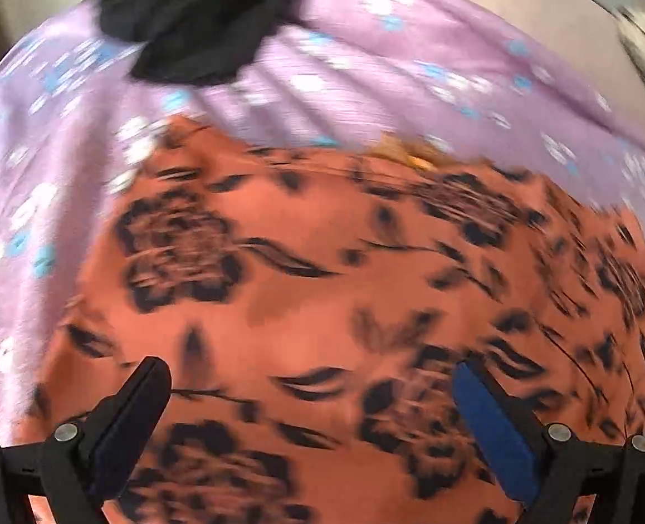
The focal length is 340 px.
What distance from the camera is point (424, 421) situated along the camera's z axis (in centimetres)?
13.4

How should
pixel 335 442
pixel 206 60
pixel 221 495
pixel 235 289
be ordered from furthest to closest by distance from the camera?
pixel 206 60, pixel 235 289, pixel 335 442, pixel 221 495

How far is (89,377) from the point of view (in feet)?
0.402

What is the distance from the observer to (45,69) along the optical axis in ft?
0.941

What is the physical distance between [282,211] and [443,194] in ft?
0.335

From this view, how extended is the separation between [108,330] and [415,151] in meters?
0.232

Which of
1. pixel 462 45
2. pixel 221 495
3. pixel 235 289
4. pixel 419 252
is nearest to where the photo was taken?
pixel 221 495

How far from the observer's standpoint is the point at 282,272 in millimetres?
163

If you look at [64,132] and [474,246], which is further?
[64,132]

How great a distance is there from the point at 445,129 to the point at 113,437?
329mm

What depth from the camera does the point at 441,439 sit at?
0.420ft

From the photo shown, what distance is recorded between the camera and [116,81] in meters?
0.273

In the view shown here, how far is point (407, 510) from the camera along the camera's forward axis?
0.348 feet

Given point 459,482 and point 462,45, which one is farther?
point 462,45

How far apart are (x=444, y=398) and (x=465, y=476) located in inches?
1.52

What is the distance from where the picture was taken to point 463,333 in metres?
0.154

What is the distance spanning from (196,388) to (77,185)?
0.180 m

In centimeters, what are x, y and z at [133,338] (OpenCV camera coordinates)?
(-8.6, 3.5, 13.7)

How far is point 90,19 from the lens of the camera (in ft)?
1.098

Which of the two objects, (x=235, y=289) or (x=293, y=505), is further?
(x=235, y=289)

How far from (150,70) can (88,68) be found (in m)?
0.110

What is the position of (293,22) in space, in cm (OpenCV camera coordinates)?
(-3.3, -29.6, 34.6)

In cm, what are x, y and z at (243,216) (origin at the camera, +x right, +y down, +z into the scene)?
(-4.3, -2.5, 18.2)
